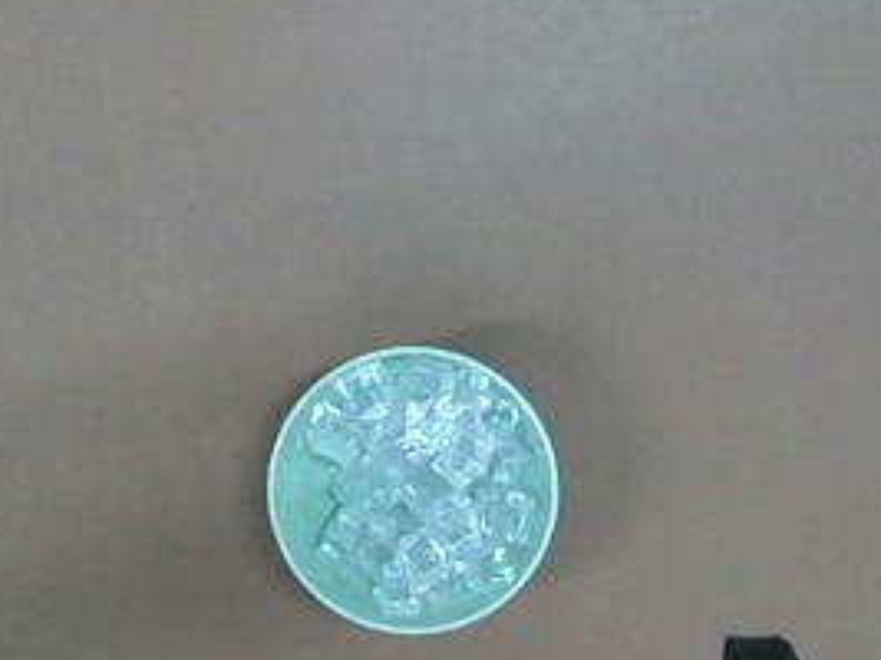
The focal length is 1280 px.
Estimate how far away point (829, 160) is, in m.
0.628
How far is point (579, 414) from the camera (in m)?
0.635
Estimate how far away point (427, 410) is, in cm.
59.5
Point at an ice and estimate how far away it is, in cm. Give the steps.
Position in the image: (427, 480)
Edge pixels: (408, 360), (439, 612)
Size in pixels = √((439 - 408)² + (612 - 360)²) = 254 px
True size ≈ 11.8 cm
Depth = focal length × true size / size in pixels = 1280 × 11.8 / 254 = 59.5 cm
